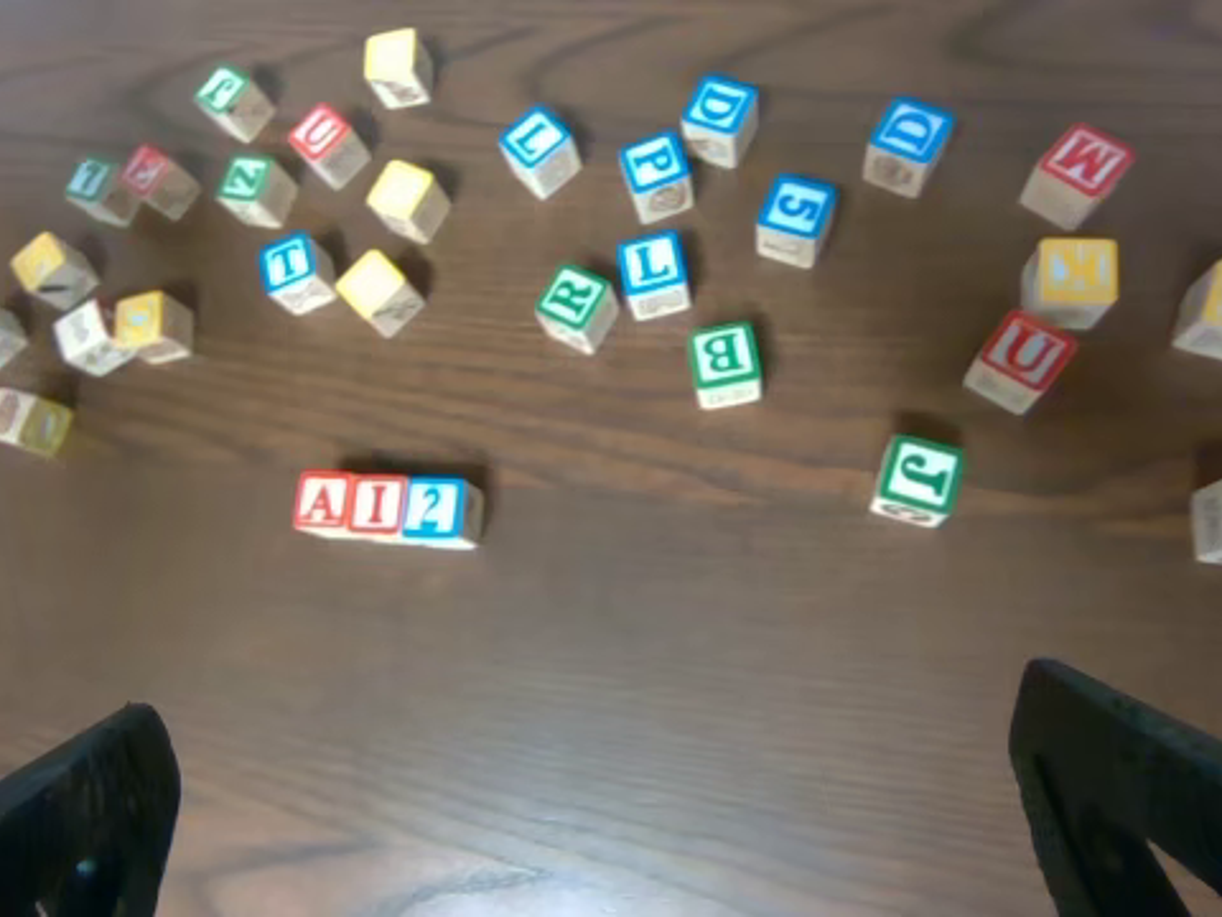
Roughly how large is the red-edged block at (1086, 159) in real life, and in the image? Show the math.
True size ≈ 3.1 cm
Edges: (1058, 141), (1119, 179)
Size in pixels = √((1119 - 1058)² + (179 - 141)²) = 72 px
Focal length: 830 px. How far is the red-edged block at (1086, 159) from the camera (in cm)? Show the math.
Depth = focal length · true size / size in pixels = 830 · 3.1 / 72 = 35.7 cm
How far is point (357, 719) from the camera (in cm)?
41.4
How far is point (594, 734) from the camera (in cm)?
38.6
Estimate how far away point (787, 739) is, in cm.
36.7
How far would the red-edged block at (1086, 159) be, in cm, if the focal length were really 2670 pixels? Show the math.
Depth = focal length · true size / size in pixels = 2670 · 3.1 / 72 = 115.0 cm
